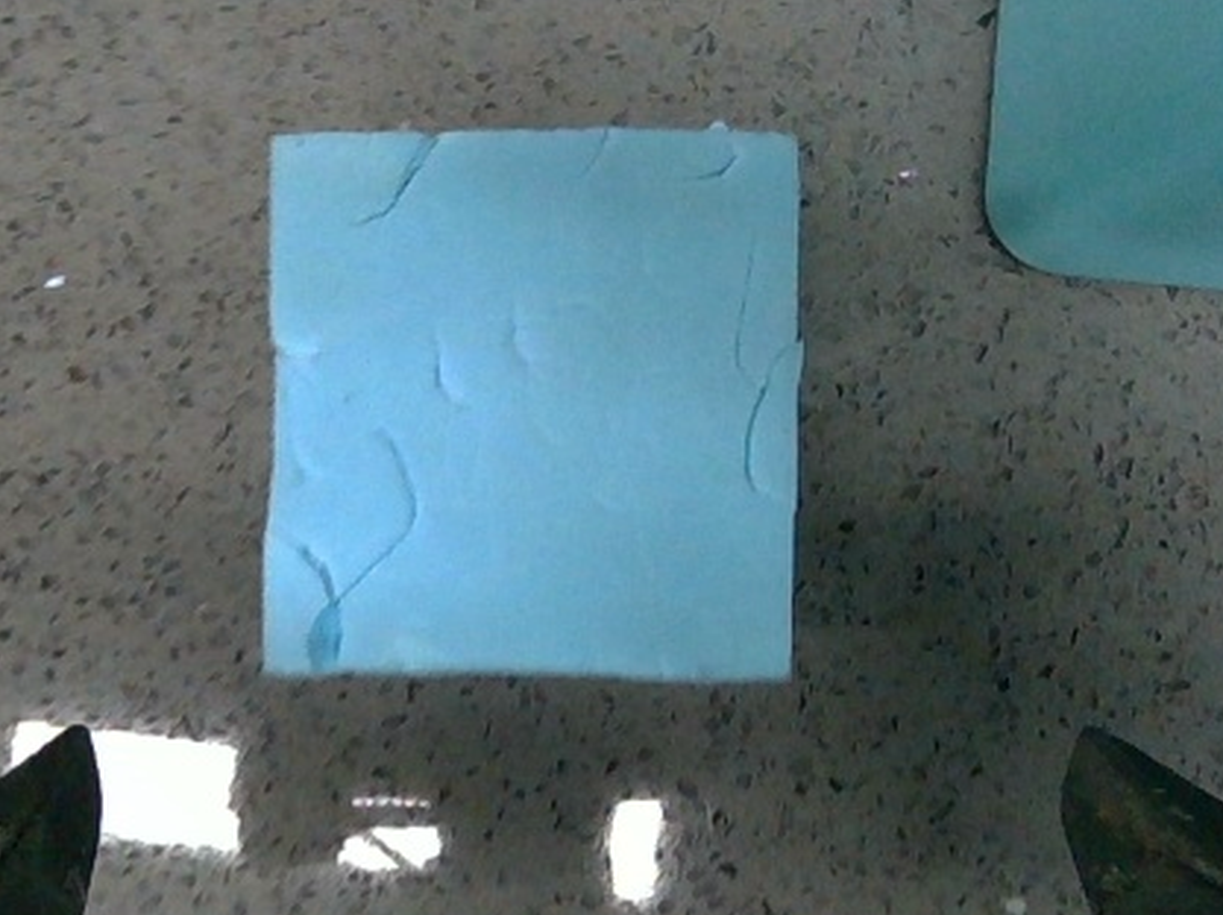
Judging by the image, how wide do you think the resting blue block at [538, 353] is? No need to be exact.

5 centimeters.

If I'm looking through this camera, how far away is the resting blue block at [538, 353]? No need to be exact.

12 centimeters.

